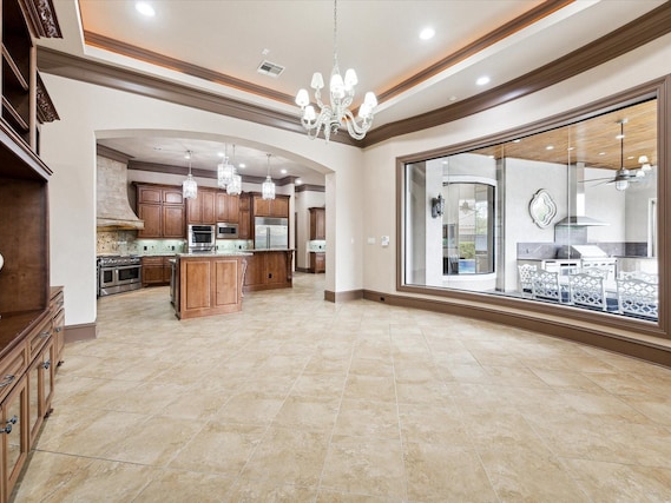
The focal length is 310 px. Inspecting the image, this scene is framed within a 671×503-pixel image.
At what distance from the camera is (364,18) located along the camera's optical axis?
10.6 feet

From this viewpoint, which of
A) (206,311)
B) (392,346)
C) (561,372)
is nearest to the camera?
(561,372)

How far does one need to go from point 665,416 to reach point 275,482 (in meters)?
2.61

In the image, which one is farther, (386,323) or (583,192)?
(583,192)

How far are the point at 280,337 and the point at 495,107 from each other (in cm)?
434

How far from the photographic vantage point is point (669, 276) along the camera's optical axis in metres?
2.92

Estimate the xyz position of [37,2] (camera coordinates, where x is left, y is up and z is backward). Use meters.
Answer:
(2.11, 1.75, -2.15)

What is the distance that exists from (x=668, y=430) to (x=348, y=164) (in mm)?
5367

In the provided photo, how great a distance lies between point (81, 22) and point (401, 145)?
459 cm

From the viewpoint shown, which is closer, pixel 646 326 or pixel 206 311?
pixel 646 326

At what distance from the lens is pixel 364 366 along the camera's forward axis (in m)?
2.93

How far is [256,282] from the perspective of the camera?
772cm

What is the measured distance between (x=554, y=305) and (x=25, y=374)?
4858mm

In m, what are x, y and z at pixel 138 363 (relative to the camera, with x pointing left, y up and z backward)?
(1.93, -1.10, -2.99)

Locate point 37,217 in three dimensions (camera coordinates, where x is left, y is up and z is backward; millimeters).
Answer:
(1918, 220, -1956)

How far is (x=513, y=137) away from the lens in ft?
14.0

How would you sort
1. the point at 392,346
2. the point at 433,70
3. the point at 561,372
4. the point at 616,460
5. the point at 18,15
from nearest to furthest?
the point at 616,460 < the point at 18,15 < the point at 561,372 < the point at 392,346 < the point at 433,70

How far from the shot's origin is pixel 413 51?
12.6ft

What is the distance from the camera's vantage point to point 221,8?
3090mm

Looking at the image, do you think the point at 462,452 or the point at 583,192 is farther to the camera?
the point at 583,192

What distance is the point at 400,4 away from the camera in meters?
3.04

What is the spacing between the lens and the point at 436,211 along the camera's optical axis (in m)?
6.03

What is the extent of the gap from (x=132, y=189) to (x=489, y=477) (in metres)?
9.54
